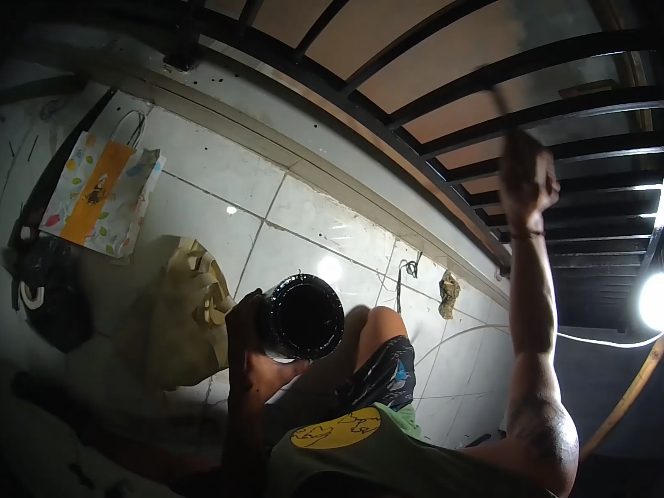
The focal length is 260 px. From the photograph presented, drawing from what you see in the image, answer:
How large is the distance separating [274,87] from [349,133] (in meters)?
0.206

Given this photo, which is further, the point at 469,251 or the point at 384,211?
the point at 469,251

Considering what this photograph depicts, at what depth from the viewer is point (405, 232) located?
76.0cm

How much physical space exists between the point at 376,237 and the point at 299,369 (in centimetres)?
53.1

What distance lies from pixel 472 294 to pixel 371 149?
0.846 meters

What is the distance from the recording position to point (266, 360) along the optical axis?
0.268 metres

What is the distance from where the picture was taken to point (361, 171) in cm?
56.5

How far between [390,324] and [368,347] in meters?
0.082

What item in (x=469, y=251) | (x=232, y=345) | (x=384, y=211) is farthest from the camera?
(x=469, y=251)

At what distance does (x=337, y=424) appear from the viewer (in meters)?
0.339

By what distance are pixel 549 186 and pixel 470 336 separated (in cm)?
104.7

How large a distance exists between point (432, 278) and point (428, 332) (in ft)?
0.677

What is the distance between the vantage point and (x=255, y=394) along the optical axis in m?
0.259

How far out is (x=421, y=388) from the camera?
2.855ft

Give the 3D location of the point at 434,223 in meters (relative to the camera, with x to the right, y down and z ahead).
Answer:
(0.291, -0.073, 0.685)

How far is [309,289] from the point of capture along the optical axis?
0.296 m

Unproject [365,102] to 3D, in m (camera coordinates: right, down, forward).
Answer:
(0.058, -0.269, 0.410)

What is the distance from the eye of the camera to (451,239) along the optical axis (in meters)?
0.730

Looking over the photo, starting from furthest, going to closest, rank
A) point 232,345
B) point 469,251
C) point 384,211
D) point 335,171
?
point 469,251
point 384,211
point 335,171
point 232,345

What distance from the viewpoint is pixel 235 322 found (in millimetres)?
278

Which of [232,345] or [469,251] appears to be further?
[469,251]

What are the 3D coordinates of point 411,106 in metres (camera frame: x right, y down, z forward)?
(0.136, -0.249, 0.381)
